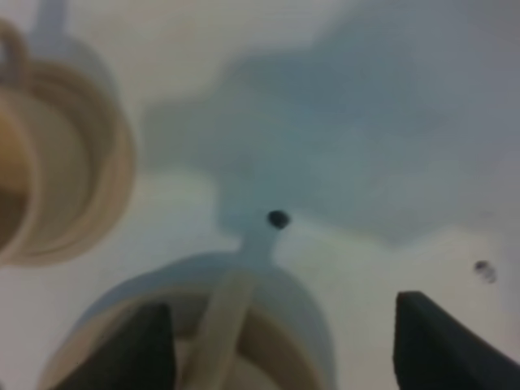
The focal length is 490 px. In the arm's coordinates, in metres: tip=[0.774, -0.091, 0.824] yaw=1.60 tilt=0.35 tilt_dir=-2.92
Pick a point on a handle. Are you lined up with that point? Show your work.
Handle: pixel (223, 320)
Where the gripper would land: (274, 268)
Gap right in the image ≈ -0.017 m
Gap up in the image ≈ -0.014 m
Image right, in the arm's axes = (cos(yaw), sin(yaw)) = (cos(1.60), sin(1.60)) = (-0.029, 1.000)
Image up, in the arm's axes = (-sin(yaw), cos(yaw)) = (-1.000, -0.029)
Move = gap right × image right + gap up × image up = -0.017 × (-0.029, 1.000) + (-0.014) × (-1.000, -0.029) = (0.014, -0.017) m
Goal = tip + move = (0.774, -0.091) + (0.014, -0.017) = (0.788, -0.108) m
Length of the move = √(0.014² + (-0.017)²) = 0.022 m
Lined up (within 0.02 m)? 0.022 ≥ 0.02, so no
